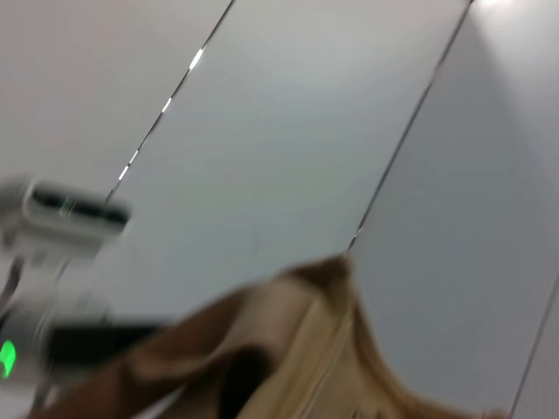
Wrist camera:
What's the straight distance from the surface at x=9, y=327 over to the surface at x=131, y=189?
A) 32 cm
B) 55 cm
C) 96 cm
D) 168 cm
B
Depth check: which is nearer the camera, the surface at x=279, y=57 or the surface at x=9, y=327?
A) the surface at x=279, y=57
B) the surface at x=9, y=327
B
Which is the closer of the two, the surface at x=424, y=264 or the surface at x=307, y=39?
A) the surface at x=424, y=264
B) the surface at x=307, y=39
A
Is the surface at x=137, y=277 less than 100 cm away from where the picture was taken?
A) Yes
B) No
A
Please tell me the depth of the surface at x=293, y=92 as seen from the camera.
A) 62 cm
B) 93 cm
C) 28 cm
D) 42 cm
B
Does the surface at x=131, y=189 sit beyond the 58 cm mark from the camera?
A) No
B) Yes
B
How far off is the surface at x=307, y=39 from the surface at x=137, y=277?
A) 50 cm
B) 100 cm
A
